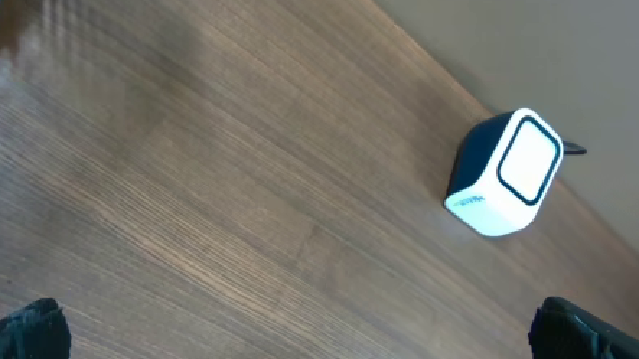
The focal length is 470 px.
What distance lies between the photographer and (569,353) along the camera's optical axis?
3.37 inches

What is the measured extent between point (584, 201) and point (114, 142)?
651 mm

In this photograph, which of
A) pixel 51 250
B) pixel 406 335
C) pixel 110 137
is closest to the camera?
pixel 51 250

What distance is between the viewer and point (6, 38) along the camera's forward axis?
321mm

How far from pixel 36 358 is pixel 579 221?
73.2 centimetres

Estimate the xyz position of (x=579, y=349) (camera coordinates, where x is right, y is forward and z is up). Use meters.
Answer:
(0.044, 0.083, -0.029)

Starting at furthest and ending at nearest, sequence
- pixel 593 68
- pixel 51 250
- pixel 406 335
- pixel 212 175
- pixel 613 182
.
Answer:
pixel 613 182
pixel 593 68
pixel 406 335
pixel 212 175
pixel 51 250

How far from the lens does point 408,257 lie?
485 mm

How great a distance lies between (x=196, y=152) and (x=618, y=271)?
2.135ft

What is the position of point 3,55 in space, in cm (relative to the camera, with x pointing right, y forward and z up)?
(-22.4, 31.7, 8.8)

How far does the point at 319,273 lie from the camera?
16.63 inches

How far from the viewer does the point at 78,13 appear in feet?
1.159

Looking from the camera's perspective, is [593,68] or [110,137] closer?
[110,137]

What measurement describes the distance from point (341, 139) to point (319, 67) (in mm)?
78

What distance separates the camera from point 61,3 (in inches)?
13.67

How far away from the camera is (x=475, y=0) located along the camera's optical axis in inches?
20.05

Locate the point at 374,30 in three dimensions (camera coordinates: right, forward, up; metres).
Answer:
(0.063, 0.537, 0.172)

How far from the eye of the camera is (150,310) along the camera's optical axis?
336 mm

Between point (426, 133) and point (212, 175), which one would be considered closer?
point (212, 175)

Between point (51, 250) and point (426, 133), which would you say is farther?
point (426, 133)

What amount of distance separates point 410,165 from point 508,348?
234 mm

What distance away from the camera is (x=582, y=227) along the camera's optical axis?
682 millimetres

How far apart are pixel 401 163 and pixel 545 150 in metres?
0.160
